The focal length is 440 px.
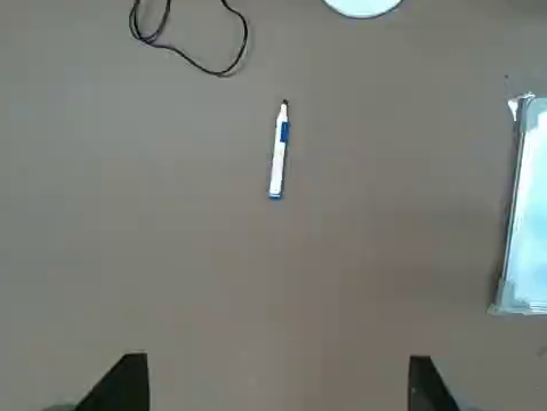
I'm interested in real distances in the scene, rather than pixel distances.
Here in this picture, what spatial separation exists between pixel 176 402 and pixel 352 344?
0.285m

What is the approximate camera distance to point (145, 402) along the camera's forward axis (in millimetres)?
140

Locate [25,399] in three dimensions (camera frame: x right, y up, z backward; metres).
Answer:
(-0.387, -0.304, -0.708)

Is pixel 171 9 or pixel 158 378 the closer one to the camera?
pixel 171 9

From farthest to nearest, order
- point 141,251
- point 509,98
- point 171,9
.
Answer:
point 141,251 → point 171,9 → point 509,98

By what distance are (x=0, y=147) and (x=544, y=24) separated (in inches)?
30.48

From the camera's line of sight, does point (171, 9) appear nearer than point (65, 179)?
Yes

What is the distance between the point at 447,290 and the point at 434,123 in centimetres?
23.6

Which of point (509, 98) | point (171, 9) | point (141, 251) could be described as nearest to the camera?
point (509, 98)

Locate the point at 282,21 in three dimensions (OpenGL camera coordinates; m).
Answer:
(0.013, 0.249, -0.604)

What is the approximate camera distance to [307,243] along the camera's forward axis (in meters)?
0.630

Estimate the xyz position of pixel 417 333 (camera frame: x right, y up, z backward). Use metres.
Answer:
(0.209, -0.187, -0.625)

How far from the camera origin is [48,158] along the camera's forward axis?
0.664 m

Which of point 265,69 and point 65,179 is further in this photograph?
point 65,179

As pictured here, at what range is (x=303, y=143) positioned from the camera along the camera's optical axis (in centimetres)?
61.7

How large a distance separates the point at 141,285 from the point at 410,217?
1.328 ft

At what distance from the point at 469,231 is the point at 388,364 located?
227 mm

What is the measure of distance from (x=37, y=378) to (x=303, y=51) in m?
0.635

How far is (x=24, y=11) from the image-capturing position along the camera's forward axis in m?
0.645

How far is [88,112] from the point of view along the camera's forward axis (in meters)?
0.650

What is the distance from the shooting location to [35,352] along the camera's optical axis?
2.290 ft

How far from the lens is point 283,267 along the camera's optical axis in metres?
0.638

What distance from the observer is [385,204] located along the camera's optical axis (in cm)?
61.2
